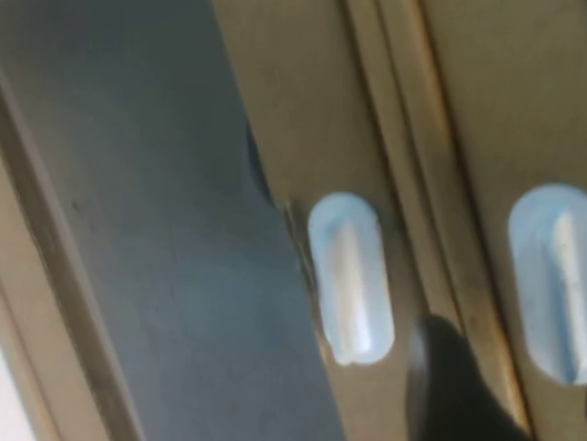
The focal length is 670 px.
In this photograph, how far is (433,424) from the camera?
0.06 m

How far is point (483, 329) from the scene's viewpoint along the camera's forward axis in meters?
0.13

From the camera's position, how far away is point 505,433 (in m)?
0.06

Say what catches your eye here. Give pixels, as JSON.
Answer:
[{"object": "grey window", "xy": [150, 240]}]

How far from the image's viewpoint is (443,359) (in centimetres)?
8.8

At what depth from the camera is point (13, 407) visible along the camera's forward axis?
0.685 ft

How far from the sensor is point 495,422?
66mm

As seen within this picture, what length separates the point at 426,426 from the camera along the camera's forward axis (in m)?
0.06
